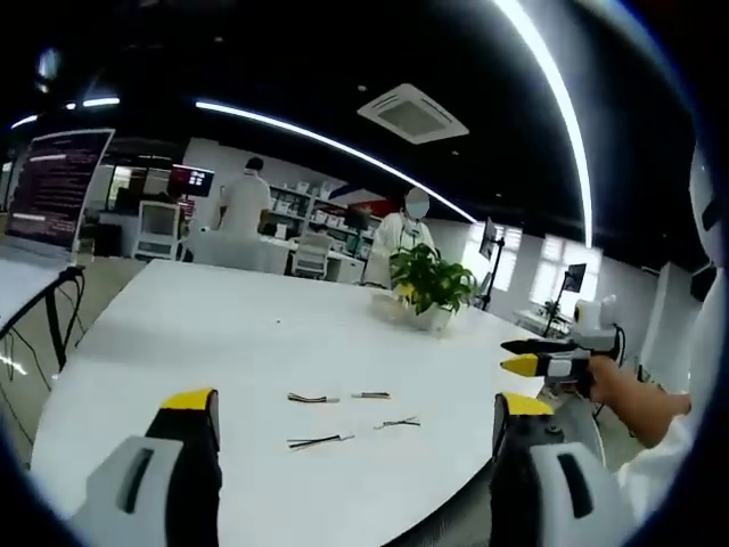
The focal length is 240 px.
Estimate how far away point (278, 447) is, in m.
0.250
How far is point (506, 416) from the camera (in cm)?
7.8
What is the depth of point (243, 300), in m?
0.735
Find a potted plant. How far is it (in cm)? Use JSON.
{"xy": [434, 285], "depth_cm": 87.8}
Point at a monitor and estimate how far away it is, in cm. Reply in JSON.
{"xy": [188, 181], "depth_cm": 235.5}
